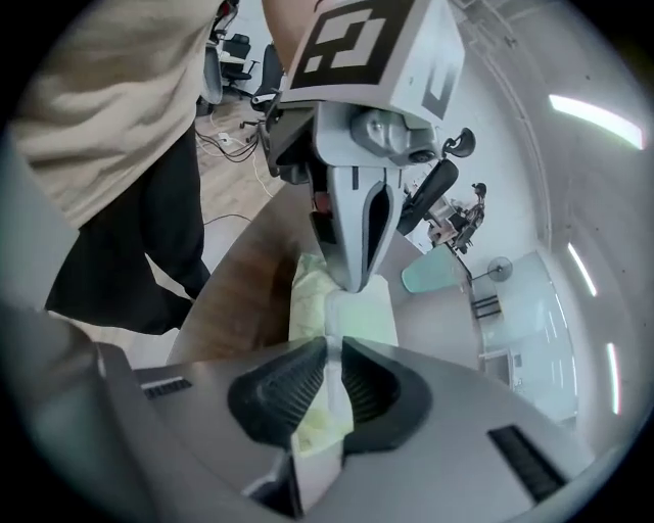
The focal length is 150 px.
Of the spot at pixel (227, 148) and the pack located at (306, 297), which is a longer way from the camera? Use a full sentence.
As for the spot at pixel (227, 148) and the pack located at (306, 297), the farther away is the spot at pixel (227, 148).
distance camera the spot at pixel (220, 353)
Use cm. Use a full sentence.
The spot at pixel (220, 353) appears at a camera distance of 11.0 cm.
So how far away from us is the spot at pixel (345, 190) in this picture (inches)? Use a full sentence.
The spot at pixel (345, 190) appears at a camera distance of 3.3 in.
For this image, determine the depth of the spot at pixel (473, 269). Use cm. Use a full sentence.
Along the camera's viewing axis, the spot at pixel (473, 269) is 375.8 cm out.
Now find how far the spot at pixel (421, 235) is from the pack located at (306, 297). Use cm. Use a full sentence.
The distance from the pack located at (306, 297) to the spot at pixel (421, 235) is 128.6 cm.
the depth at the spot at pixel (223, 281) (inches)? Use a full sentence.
In camera coordinates, the spot at pixel (223, 281) has a depth of 5.3 in.
